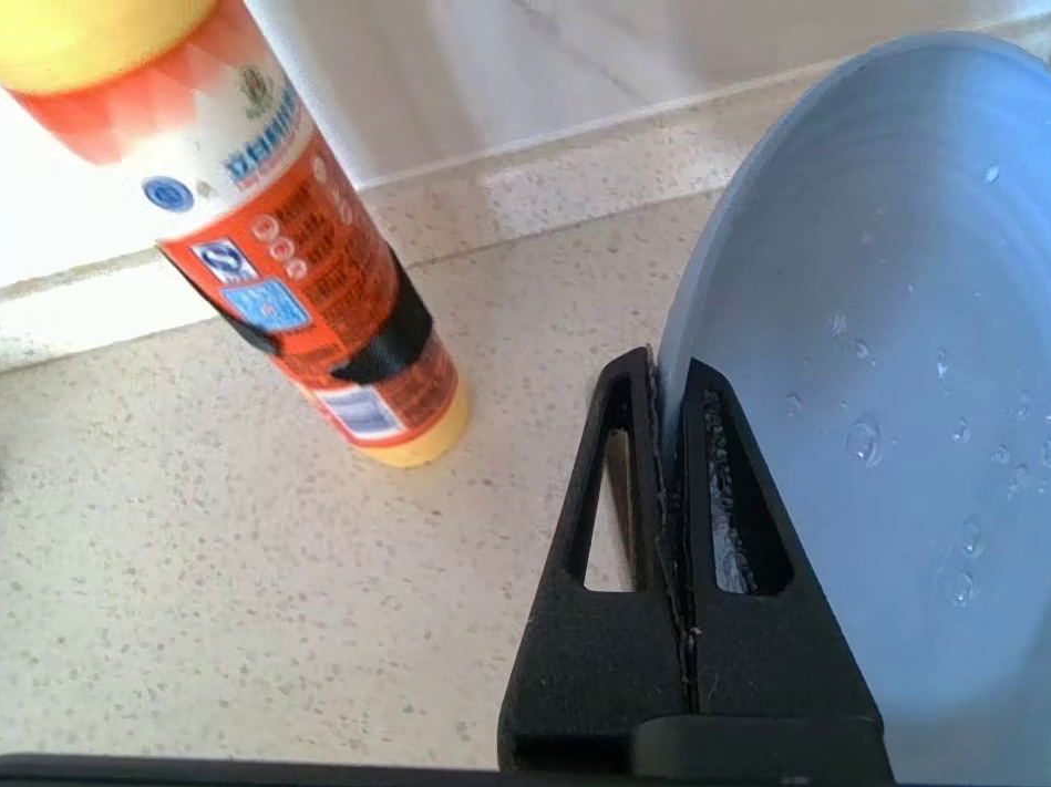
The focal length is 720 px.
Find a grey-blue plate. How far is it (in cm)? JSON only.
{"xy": [929, 306], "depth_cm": 18.8}
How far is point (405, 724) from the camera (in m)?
0.26
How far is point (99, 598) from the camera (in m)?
0.30
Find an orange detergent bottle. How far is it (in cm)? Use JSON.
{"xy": [152, 81], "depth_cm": 15.6}
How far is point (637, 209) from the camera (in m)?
0.37
